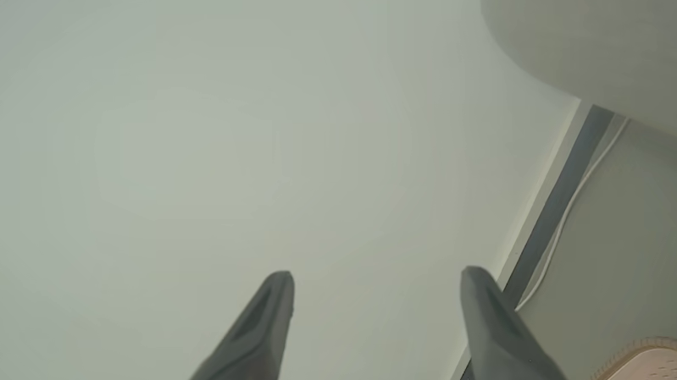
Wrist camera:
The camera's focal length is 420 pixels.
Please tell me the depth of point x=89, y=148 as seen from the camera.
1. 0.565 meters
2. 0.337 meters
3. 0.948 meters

1

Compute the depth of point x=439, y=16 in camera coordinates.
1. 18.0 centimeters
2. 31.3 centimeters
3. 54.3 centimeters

3

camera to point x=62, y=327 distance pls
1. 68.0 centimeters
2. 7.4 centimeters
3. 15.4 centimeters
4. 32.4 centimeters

1

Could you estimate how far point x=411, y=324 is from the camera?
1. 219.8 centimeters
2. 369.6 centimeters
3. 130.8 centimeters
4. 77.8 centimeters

4

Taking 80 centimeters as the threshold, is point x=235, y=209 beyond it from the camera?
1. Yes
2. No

2

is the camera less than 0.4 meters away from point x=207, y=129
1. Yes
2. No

2

